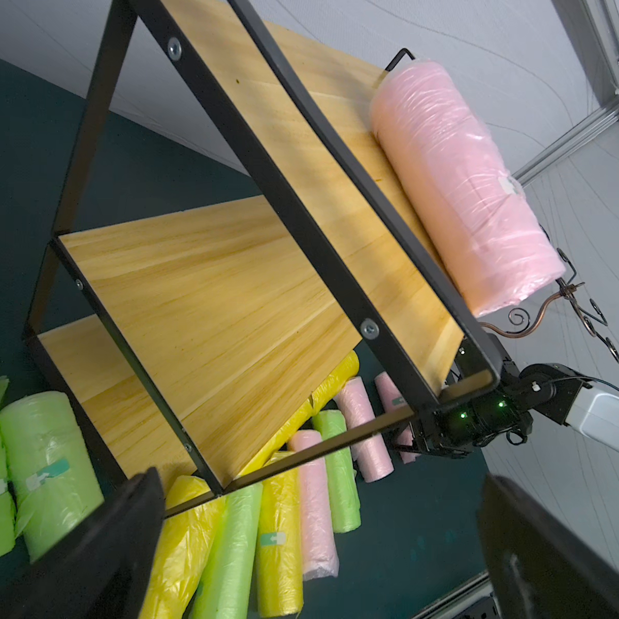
Compute the distance from the fingertips to the outer pink roll @ (501, 259). Reply in plain English.
Answer:
0.127 m from the fingertips.
The yellow roll @ (188, 534) sits on which side of the fingers, left or right? Reply in plain English.
Answer:
Left, I think.
I need to line up with the lime green roll @ (57, 491). How far sideways? Reply in plain English.
Answer:
About 0.206 m left.
How far does the camera sit from the yellow roll @ (188, 534)? Reply in plain English.
Answer:
Maybe 0.308 m.
What's the along-axis gap between the gripper tips and the lime green roll @ (57, 491)? Reply in plain English.
Answer:
Around 0.115 m to go.
